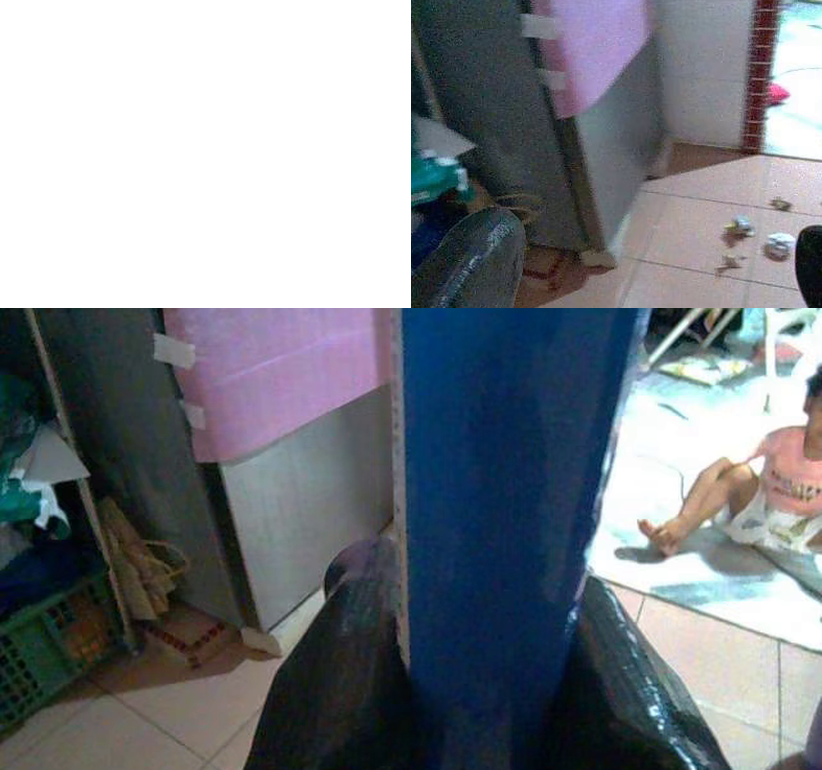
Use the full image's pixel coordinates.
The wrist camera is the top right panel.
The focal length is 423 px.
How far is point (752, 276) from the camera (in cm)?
102.6
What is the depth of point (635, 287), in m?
1.033
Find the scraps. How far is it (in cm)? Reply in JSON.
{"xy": [778, 244], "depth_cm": 106.4}
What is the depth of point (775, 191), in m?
1.223
